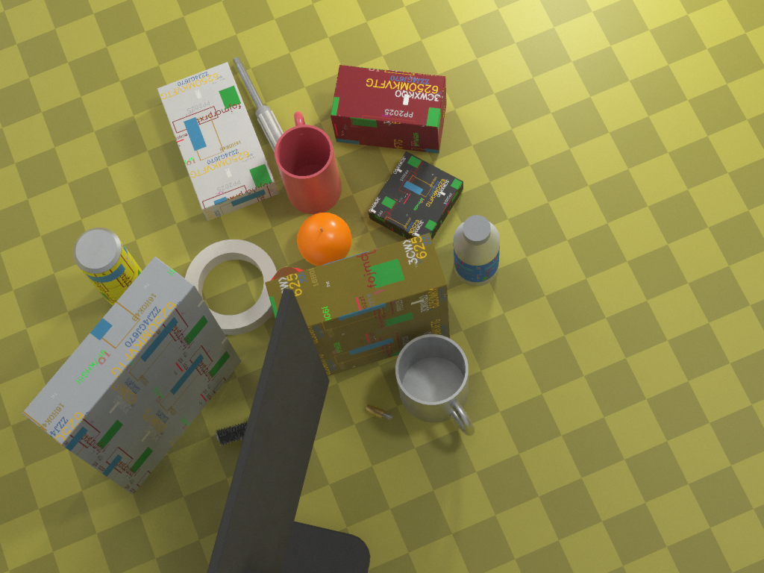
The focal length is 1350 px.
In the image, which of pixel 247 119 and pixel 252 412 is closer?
pixel 252 412

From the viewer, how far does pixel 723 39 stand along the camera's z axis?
1634 millimetres

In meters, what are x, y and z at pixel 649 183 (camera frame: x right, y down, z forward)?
(0.314, -0.121, 1.582)

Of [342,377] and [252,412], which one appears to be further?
[342,377]

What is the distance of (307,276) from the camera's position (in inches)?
53.65

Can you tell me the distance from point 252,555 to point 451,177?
54.6 cm

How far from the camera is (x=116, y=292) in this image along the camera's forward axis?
1515 mm

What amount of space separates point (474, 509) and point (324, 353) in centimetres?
23.9

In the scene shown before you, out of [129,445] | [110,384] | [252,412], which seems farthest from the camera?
[129,445]

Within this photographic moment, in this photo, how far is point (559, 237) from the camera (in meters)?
1.568

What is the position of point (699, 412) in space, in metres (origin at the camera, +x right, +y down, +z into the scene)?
(0.351, 0.140, 1.494)

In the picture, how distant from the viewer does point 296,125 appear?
153.1 cm

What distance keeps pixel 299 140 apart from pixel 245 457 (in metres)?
0.530

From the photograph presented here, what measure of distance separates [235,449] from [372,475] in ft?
0.517

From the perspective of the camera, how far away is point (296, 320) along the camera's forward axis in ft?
3.946

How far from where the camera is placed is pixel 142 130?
164.5cm

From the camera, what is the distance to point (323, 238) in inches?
60.04
